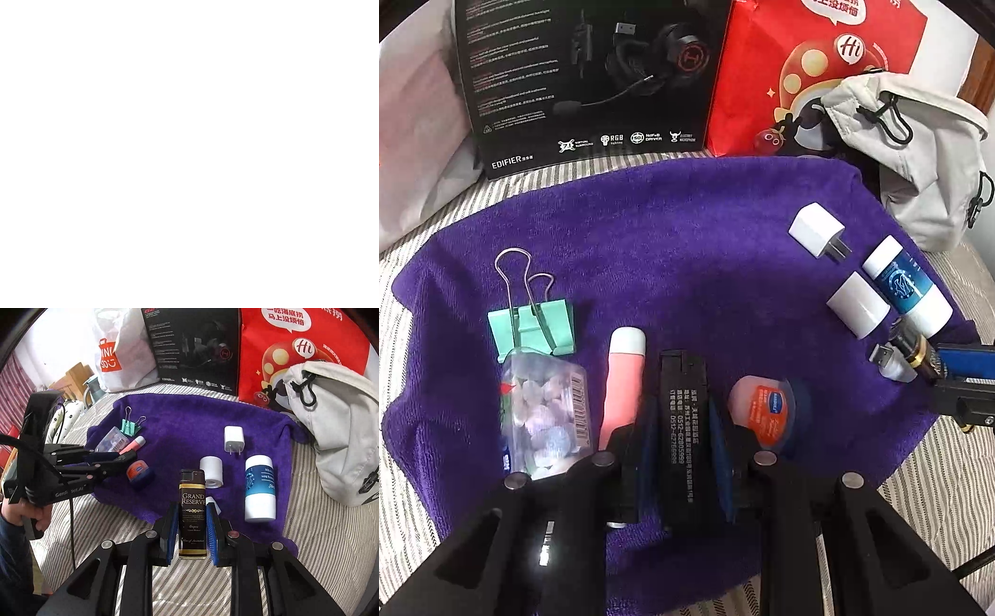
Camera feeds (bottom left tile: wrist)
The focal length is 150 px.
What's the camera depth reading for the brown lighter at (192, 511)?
approx. 11.5 centimeters

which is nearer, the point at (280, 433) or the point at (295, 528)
the point at (295, 528)

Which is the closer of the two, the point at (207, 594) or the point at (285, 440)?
the point at (207, 594)

